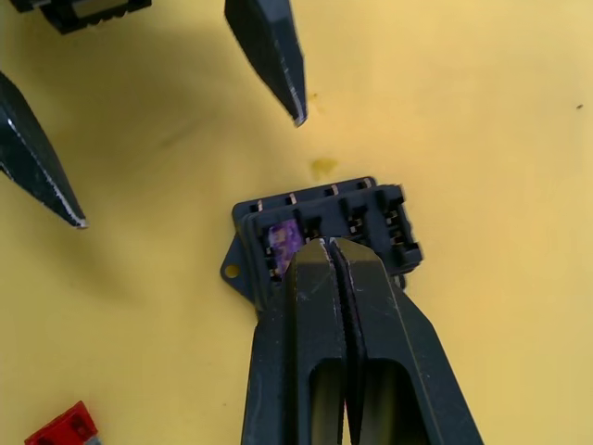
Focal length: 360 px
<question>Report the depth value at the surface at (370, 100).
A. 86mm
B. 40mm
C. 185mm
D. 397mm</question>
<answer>C. 185mm</answer>
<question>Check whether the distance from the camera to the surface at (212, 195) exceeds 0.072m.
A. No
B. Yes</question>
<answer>B. Yes</answer>
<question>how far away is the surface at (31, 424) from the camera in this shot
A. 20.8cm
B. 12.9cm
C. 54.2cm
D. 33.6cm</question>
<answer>B. 12.9cm</answer>
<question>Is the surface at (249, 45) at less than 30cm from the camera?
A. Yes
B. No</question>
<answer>A. Yes</answer>
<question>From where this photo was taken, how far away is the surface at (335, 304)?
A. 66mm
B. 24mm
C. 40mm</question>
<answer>A. 66mm</answer>
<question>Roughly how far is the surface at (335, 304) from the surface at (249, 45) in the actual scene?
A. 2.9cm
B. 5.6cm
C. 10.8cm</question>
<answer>C. 10.8cm</answer>
